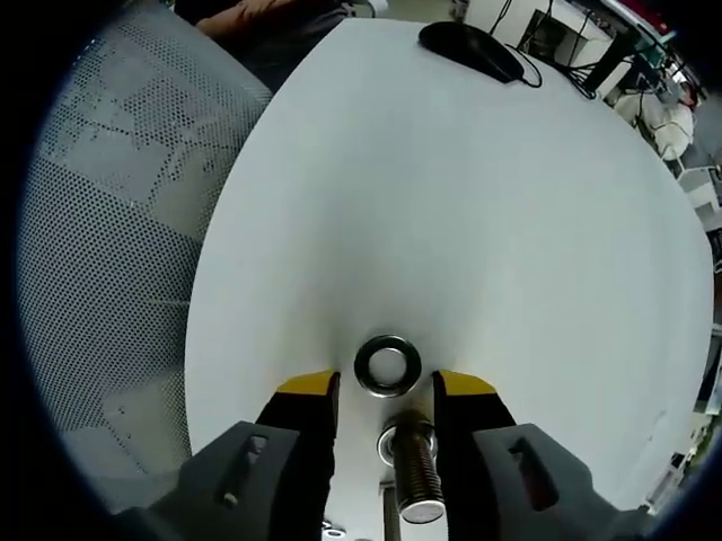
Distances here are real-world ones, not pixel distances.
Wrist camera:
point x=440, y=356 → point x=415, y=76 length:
22.4 cm
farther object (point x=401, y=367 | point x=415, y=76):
point x=415, y=76
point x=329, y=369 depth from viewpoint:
12.6 cm
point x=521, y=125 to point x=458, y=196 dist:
10.7 cm
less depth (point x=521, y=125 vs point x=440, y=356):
point x=440, y=356
